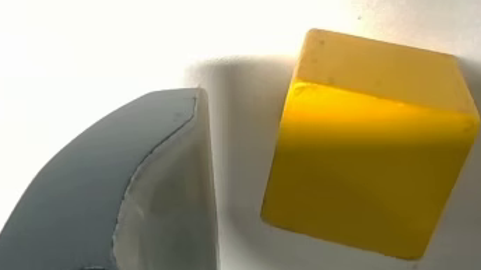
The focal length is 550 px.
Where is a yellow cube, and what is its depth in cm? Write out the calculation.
Position in the image: (381, 116)
Endpoints: (281, 121), (462, 166)
Size in pixels = √((462 − 281)² + (166 − 121)²) = 187 px
Real size ≈ 4.0 cm
Distance = focal length × real size / size in pixels = 550 × 4.0 / 187 = 11.8 cm
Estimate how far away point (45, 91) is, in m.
0.18
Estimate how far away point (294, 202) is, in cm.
12.6
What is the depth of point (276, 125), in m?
0.17
